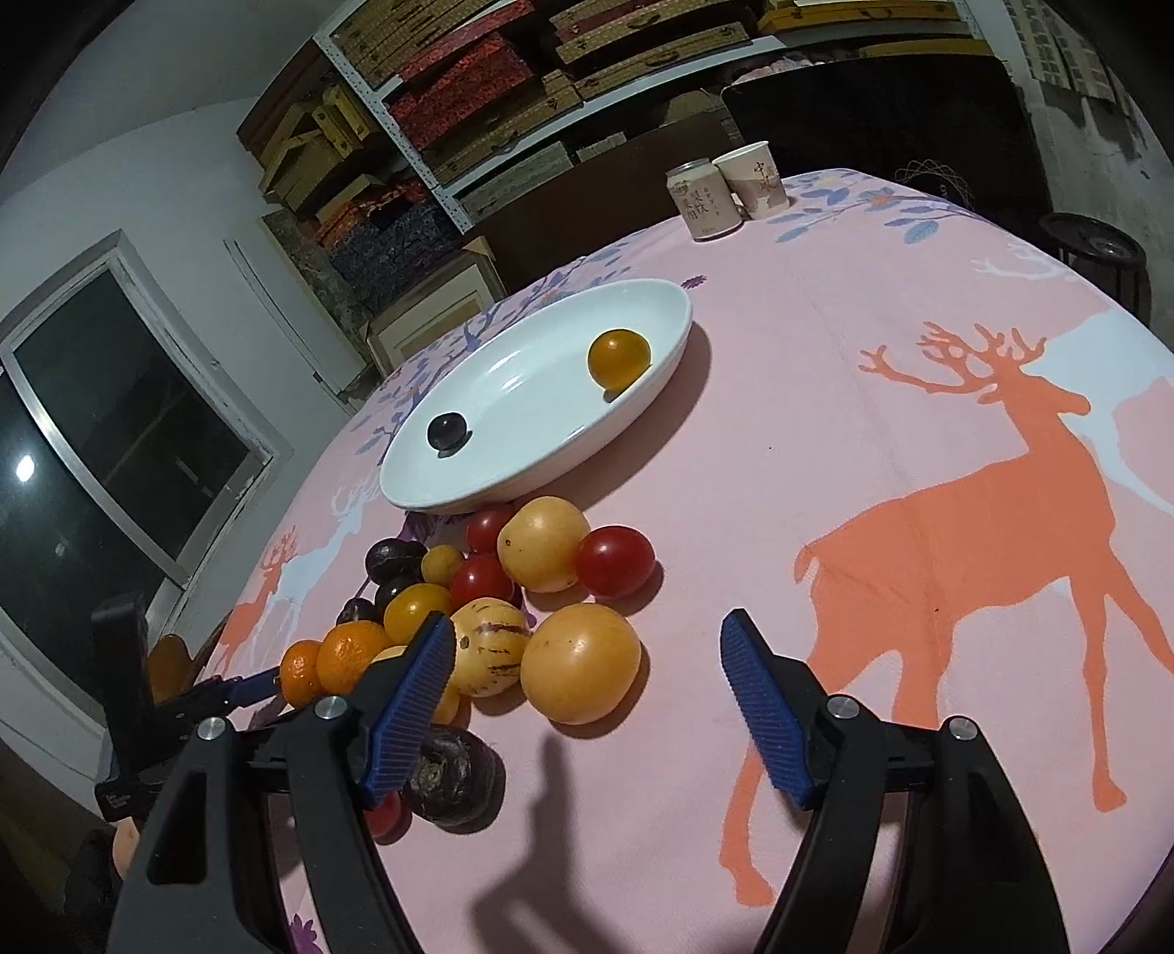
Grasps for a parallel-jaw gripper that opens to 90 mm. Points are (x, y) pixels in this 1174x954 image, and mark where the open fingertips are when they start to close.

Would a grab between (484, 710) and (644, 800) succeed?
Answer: No

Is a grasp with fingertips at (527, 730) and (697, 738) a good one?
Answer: No

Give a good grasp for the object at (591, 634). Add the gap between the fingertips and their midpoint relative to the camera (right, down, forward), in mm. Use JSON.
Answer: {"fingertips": [[520, 645], [690, 702]], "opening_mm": 78, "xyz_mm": [1, 61, 152]}

